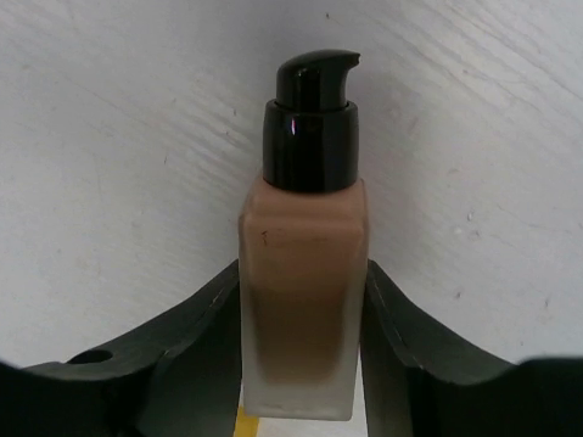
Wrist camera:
Checking: how far is the beige foundation bottle at (x=301, y=283) from my camera right now in meters? No need to be exact. Digits only.
Answer:
0.12
Where along the depth axis is the point at (x=248, y=436), counting from the camera in meters? No need to be exact. Digits only.
Answer:
0.17
From this vantage point, how far off is the point at (x=43, y=321) in meters? No need to be exact. Digits only.
Answer:
0.18
How do the point at (x=83, y=363) and the point at (x=554, y=273) compare, which is closer to the camera?
Answer:
point at (x=83, y=363)
What's the camera depth reading for the point at (x=95, y=151) in meters? No need to be exact. Digits only.
Answer:
0.15
